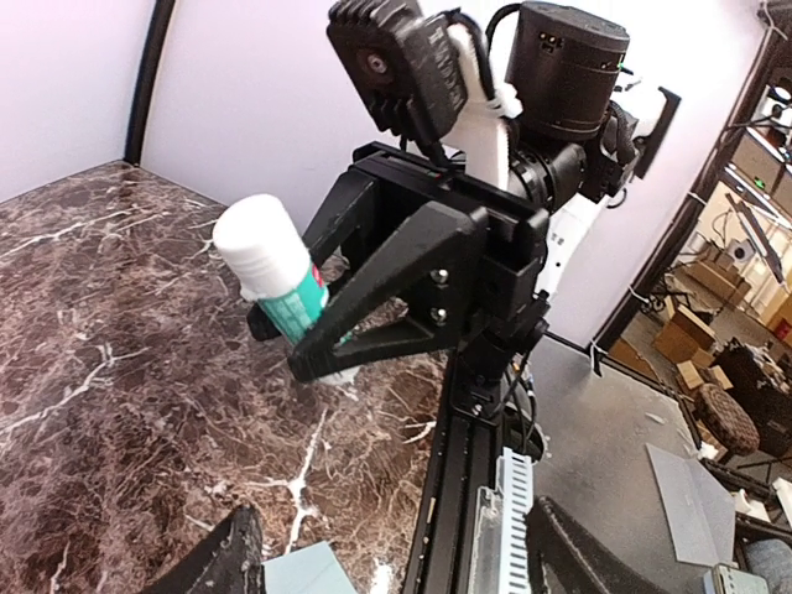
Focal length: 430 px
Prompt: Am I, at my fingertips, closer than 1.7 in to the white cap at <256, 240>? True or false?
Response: False

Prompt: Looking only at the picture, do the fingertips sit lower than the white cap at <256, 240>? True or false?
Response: True

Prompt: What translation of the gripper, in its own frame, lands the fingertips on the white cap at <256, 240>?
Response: Left: 1.6 in, then up: 2.1 in, then forward: 2.1 in

